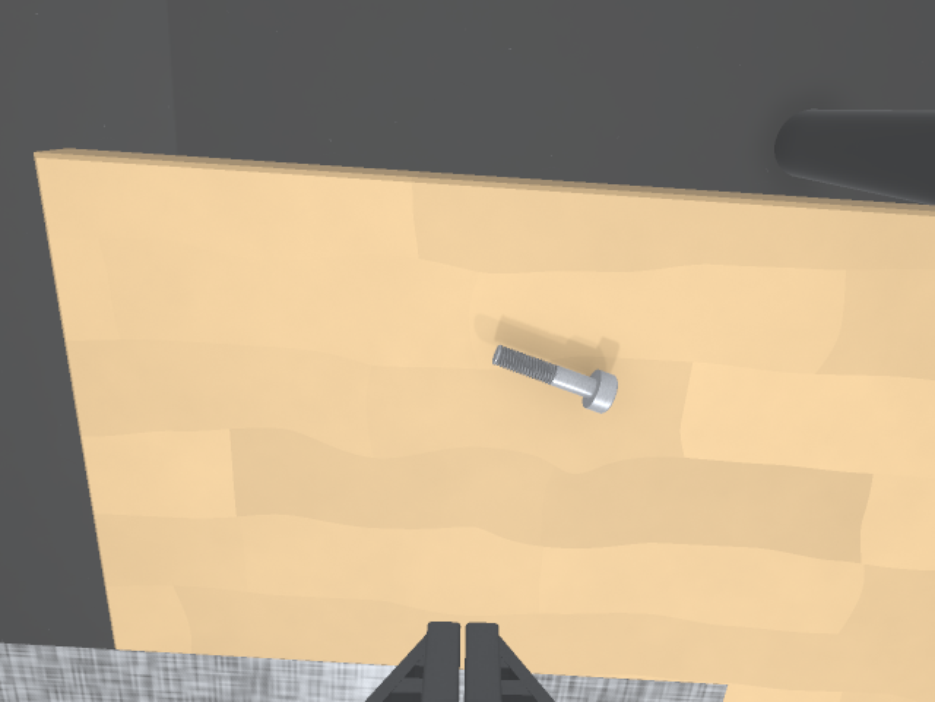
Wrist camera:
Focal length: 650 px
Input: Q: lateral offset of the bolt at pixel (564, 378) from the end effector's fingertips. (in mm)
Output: right: 44
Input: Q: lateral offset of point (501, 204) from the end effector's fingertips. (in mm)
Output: right: 14
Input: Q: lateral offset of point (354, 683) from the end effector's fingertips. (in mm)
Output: left: 66
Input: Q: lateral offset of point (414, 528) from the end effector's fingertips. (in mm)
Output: left: 28
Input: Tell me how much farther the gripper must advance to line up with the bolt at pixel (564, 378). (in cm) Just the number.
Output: 16.5
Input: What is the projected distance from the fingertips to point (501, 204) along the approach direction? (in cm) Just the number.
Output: 17.9
